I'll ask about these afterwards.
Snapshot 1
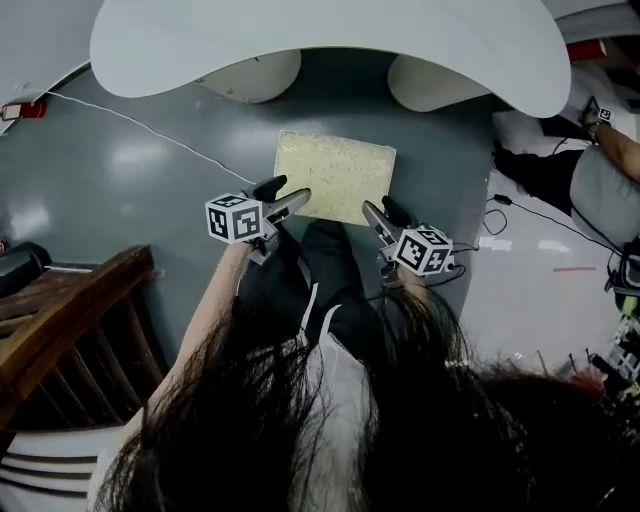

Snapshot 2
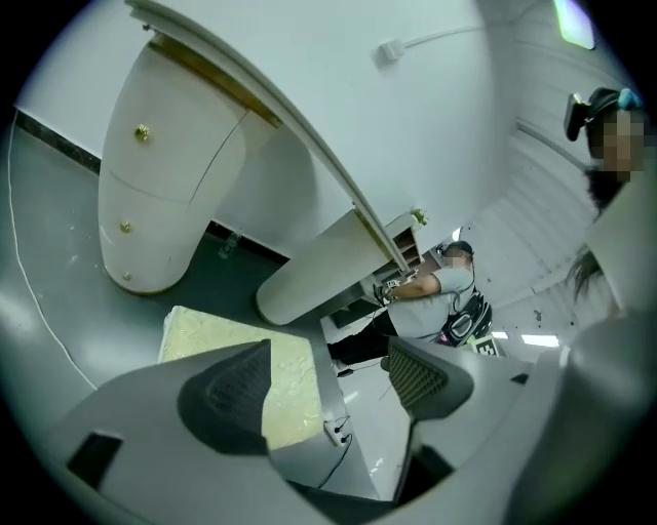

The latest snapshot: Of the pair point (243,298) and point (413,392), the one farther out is point (243,298).
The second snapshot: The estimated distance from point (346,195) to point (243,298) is 83.5cm.
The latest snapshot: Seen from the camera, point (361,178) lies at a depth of 83.6cm.
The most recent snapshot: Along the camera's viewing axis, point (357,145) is 67.3cm out.
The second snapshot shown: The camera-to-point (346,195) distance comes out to 89.4cm.
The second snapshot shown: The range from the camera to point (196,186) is 25.0cm.
